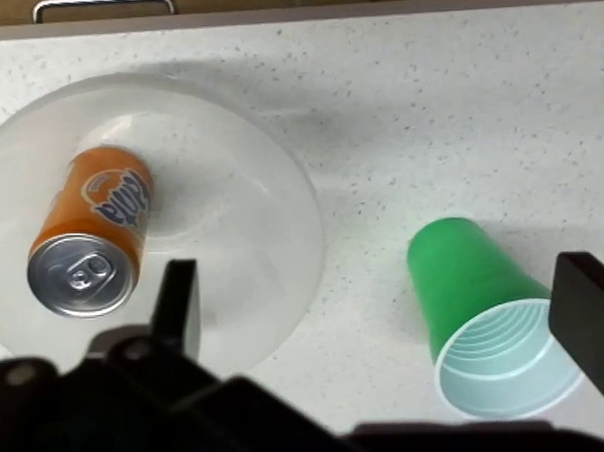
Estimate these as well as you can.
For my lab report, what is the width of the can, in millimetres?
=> 52 millimetres
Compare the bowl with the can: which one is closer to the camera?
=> The can
